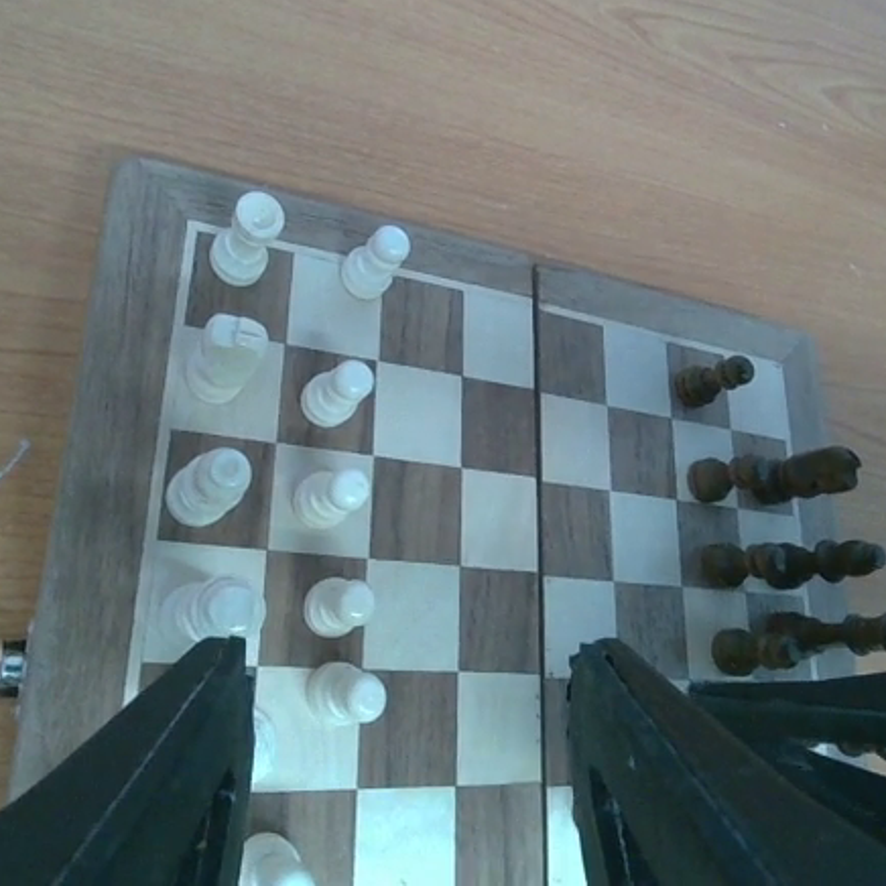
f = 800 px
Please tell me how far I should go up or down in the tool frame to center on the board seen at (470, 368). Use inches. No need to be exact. down: 1 inch
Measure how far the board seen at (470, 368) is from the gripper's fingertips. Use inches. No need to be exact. approximately 7 inches
